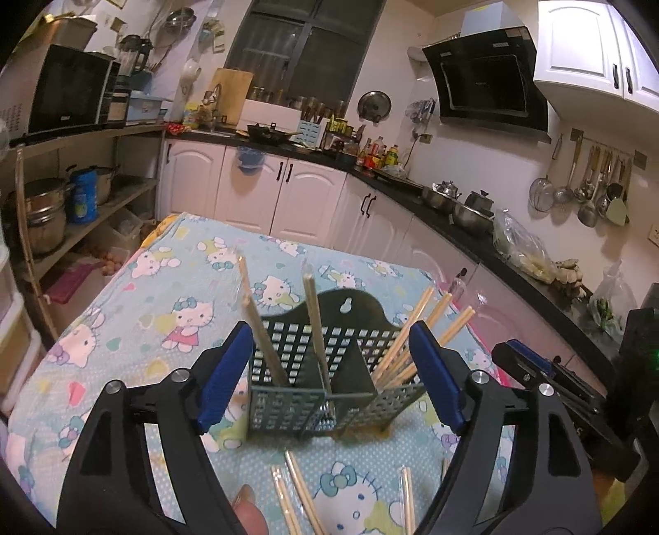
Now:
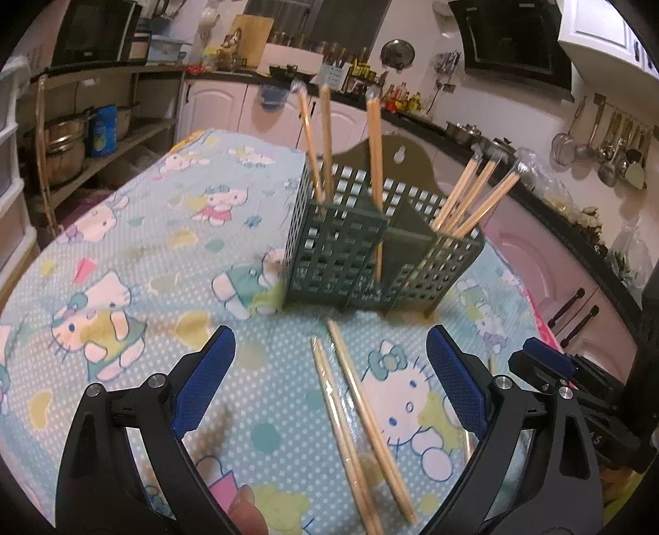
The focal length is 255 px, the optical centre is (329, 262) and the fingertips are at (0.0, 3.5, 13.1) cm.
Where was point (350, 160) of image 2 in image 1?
[295, 318]
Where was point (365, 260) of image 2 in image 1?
[311, 412]
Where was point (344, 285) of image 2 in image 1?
[297, 424]
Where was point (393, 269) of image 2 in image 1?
[341, 411]
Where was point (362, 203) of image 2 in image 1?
[308, 358]
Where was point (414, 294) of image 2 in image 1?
[370, 416]
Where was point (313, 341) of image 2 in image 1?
[272, 469]
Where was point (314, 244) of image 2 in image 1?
[264, 404]
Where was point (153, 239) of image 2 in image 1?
[130, 367]
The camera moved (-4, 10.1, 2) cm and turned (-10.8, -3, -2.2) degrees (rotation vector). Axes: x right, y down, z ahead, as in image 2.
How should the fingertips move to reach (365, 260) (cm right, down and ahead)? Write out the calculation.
In image 1: (311, 412)
Lens distortion: too large to triangulate
Depth by eye ≈ 20.9 cm
Right of the camera = (x − centre x) × depth / focal length = (365 − 329) × 20.9 / 255 = 3.0 cm
Down from the camera = (y − centre y) × depth / focal length = (260 − 262) × 20.9 / 255 = -0.2 cm
Offset = (right, down, depth) − fingertips = (3.0, -0.2, 20.9) − (0.0, 3.5, 13.1) = (3.0, -3.7, 7.8) cm
Between the fingers? no
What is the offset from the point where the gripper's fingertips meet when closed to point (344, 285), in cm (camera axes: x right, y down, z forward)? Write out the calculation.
In image 1: (297, 424)
Lens distortion: too large to triangulate
Depth by eye ≈ 23.0 cm
Right of the camera = (x − centre x) × depth / focal length = (344 − 329) × 23.0 / 255 = 1.4 cm
Down from the camera = (y − centre y) × depth / focal length = (285 − 262) × 23.0 / 255 = 2.1 cm
Offset = (right, down, depth) − fingertips = (1.4, 2.1, 23.0) − (0.0, 3.5, 13.1) = (1.4, -1.4, 9.9) cm
Between the fingers? no
